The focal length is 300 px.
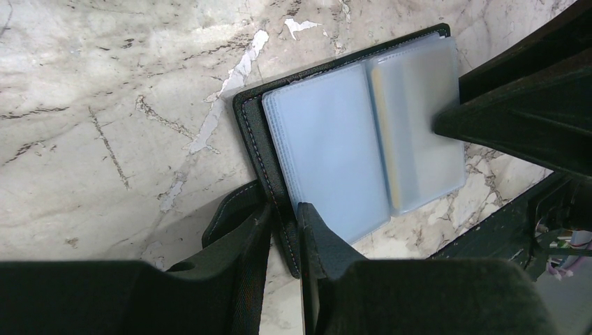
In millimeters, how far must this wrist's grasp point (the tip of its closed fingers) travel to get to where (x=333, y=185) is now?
30

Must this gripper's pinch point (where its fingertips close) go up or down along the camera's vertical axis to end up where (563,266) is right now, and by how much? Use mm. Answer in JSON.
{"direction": "down", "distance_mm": 111}

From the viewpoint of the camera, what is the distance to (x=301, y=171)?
0.490 ft

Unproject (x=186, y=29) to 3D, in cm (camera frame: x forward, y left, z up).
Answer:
(11.9, 4.5, 5.6)

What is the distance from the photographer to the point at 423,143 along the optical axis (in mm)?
184

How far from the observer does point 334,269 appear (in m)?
0.071

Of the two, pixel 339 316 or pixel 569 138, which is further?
pixel 569 138

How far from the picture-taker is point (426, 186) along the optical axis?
197 mm

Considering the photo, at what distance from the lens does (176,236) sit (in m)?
0.132

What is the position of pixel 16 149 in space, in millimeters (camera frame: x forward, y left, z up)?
(99, 93, 7)

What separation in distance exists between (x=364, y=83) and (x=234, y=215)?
95mm

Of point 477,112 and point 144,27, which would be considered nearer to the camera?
point 144,27

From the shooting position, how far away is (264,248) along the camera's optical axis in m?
0.122

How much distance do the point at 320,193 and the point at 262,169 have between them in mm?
34

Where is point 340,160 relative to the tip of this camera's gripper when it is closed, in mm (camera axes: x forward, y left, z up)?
(11, -29, 24)

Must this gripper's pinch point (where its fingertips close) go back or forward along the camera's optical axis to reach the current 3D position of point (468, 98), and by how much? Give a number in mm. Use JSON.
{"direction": "forward", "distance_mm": 37}

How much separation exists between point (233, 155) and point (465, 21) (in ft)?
0.638

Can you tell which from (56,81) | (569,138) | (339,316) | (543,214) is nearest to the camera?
(339,316)

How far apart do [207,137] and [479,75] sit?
15.8 centimetres

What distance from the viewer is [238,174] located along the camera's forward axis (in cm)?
14.2

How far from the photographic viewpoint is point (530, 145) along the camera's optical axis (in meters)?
0.159

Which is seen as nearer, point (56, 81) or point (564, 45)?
point (56, 81)

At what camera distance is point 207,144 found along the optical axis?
5.19 inches

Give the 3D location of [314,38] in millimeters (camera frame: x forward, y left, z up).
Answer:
(151, -8, 67)

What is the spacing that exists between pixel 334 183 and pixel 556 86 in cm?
11.1

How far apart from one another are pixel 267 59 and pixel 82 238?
106 millimetres

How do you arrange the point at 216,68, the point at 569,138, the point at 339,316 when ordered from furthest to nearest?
the point at 569,138
the point at 216,68
the point at 339,316
